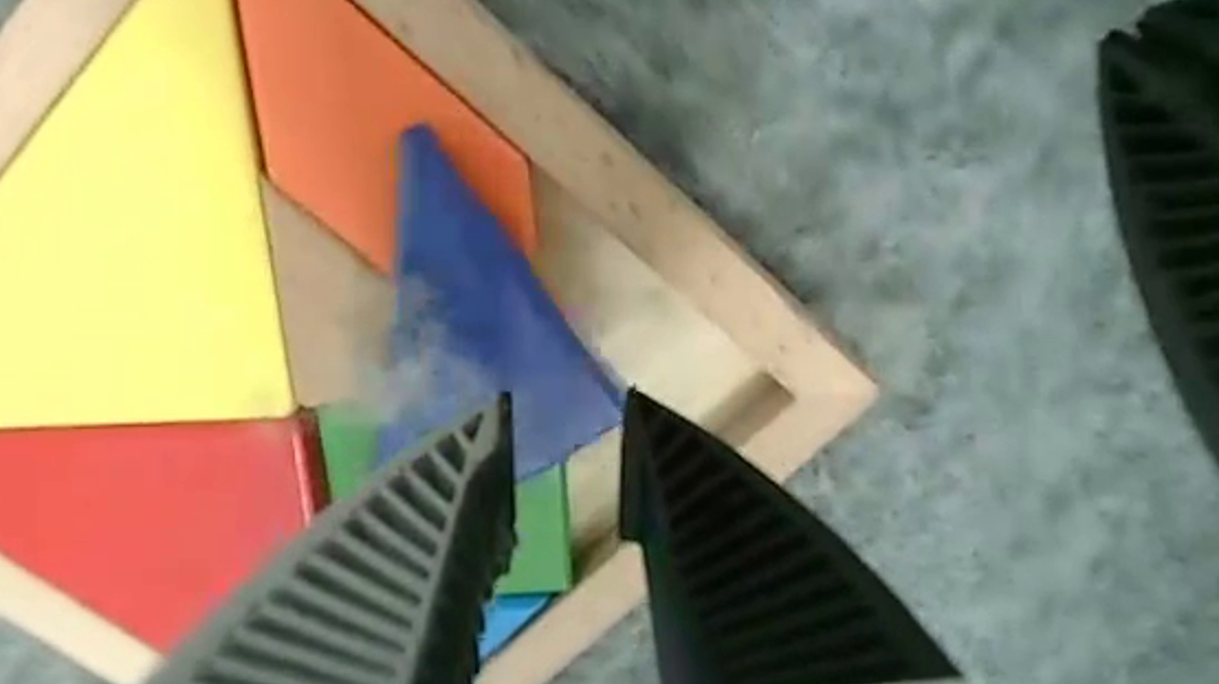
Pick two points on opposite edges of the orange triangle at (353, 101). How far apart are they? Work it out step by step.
Physical size ≈ 2.5 cm
Edge pixels: (276, 188), (401, 48)
Size in the image = √((401 - 276)² + (188 - 48)²) = 188 px
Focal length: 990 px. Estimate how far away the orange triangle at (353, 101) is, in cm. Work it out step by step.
Depth = focal length × physical size / size in the image = 990 × 2.5 / 188 = 13.2 cm
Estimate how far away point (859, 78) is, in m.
0.129
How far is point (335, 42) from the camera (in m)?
0.121
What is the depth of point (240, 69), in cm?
12.1
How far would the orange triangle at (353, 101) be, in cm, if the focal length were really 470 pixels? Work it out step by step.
Depth = focal length × physical size / size in the image = 470 × 2.5 / 188 = 6.2 cm
